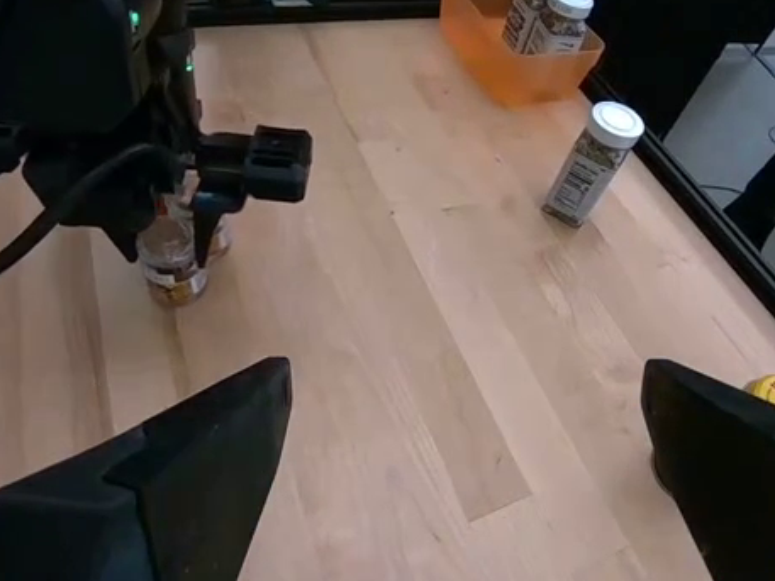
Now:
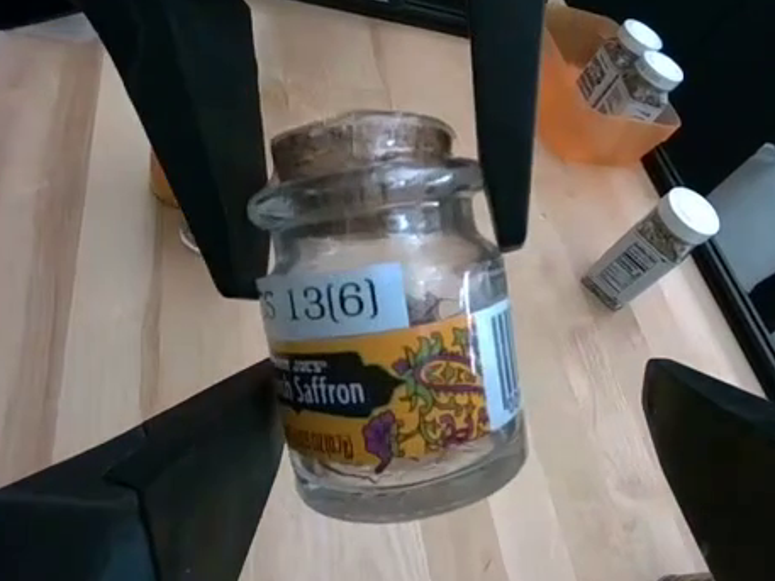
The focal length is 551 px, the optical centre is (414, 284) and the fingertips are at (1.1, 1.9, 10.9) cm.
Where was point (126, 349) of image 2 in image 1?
[155, 359]
